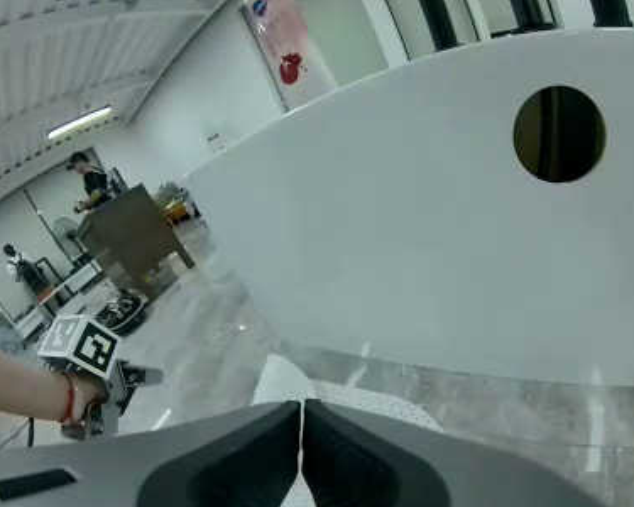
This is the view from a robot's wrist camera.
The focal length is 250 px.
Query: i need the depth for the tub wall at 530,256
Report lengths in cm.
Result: about 29.2 centimeters
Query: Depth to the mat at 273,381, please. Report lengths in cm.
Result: about 66.2 centimeters
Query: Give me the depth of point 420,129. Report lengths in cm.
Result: about 28.3 centimeters
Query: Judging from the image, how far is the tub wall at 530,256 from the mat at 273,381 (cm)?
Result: about 66.2 centimeters
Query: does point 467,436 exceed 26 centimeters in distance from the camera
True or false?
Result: true
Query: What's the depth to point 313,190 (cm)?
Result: about 41.0 centimeters
